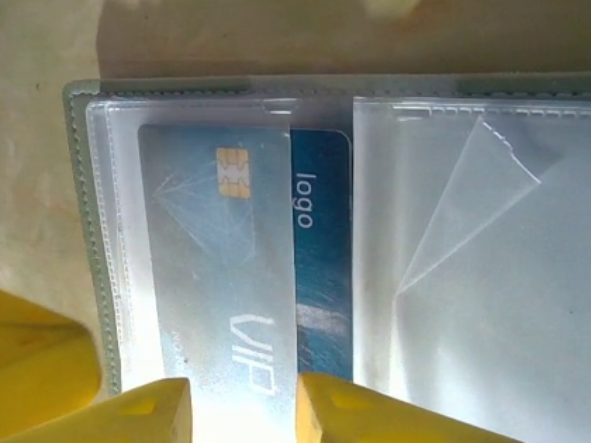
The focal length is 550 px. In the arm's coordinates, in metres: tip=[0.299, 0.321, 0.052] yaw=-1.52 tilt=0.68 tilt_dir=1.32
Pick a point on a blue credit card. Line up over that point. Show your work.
Blue credit card: at (321, 152)
Going straight down, the gripper lands at: (324, 334)
Gap right in the image ≈ -0.001 m
Gap up in the image ≈ 0.038 m
Image right, in the arm's axes = (cos(yaw), sin(yaw)) = (cos(-1.52), sin(-1.52)) = (0.051, -0.999)
Image up, in the arm's axes = (-sin(yaw), cos(yaw)) = (0.999, 0.051)
Move = gap right × image right + gap up × image up = -0.001 × (0.051, -0.999) + 0.038 × (0.999, 0.051) = (0.038, 0.003) m
Target = tip + move = (0.299, 0.321) + (0.038, 0.003) = (0.337, 0.324) m
Distance to move = √(0.038² + 0.003²) = 0.038 m
Lined up before moving (within 0.02 m)? 0.038 ≥ 0.02, so no
